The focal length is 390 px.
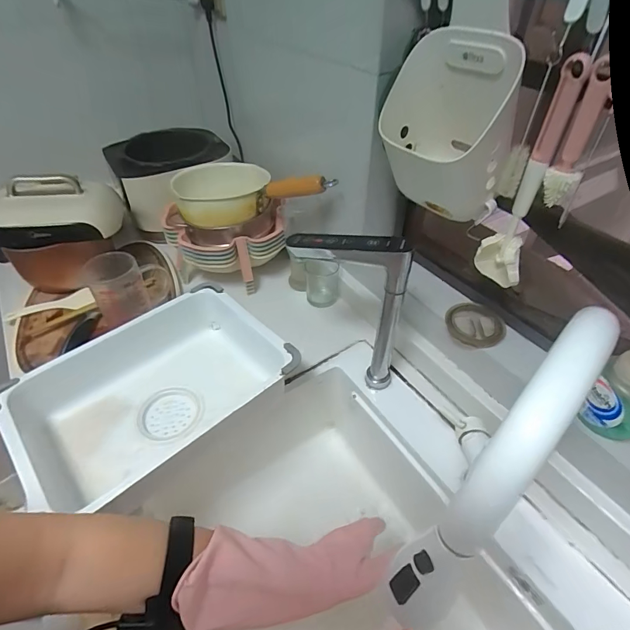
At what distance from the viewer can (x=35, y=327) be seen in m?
0.72

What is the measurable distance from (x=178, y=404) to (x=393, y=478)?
41.1cm

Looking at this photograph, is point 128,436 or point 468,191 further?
point 128,436

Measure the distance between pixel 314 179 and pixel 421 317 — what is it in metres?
0.29

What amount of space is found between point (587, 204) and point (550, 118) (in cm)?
106.2

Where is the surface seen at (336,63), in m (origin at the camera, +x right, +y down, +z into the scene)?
(0.043, -0.488, 0.765)

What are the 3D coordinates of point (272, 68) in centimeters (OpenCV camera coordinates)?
(-8.2, -47.7, 76.2)

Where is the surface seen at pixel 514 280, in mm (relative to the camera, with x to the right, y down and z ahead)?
(254, -44, 501)

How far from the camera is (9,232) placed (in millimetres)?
655

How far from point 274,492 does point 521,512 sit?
0.44m

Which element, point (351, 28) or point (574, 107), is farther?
point (351, 28)

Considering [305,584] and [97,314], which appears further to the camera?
[97,314]

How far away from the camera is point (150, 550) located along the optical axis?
31.5 centimetres

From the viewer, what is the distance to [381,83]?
49.7 centimetres

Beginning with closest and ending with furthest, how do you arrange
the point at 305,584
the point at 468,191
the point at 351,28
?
the point at 305,584, the point at 468,191, the point at 351,28

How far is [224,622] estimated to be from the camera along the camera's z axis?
0.32m

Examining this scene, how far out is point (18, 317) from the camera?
2.475 feet

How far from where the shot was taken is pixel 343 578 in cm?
36.9

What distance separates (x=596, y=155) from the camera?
3.465 feet

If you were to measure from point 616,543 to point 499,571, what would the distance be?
14.3cm

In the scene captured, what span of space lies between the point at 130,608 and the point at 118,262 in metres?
0.50

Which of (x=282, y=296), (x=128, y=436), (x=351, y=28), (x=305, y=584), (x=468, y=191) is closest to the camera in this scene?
(x=305, y=584)

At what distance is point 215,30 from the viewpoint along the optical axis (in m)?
0.81
